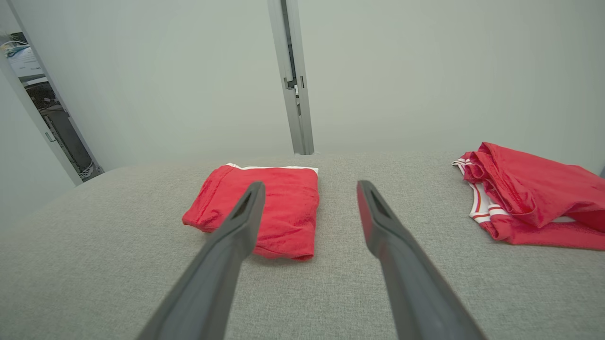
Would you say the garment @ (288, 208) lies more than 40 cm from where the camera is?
no
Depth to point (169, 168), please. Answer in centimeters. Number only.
55.6
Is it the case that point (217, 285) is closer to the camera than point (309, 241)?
yes
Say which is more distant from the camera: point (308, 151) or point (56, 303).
point (308, 151)
